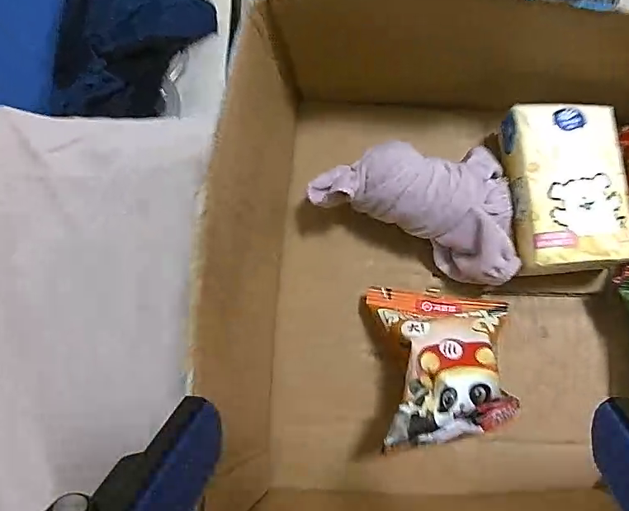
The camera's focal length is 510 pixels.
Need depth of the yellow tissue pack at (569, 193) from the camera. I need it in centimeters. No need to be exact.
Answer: 24 centimeters or so.
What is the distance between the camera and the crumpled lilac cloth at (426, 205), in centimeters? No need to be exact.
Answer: 25 centimeters or so.
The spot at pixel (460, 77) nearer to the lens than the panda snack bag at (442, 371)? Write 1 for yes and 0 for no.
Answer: 0
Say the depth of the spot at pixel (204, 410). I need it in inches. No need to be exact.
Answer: Around 4 inches.
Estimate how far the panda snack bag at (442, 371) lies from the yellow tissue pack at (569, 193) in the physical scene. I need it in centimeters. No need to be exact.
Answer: Around 11 centimeters, point to point.
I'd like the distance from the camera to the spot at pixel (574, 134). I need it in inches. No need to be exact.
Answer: The camera is 10 inches from the spot at pixel (574, 134).
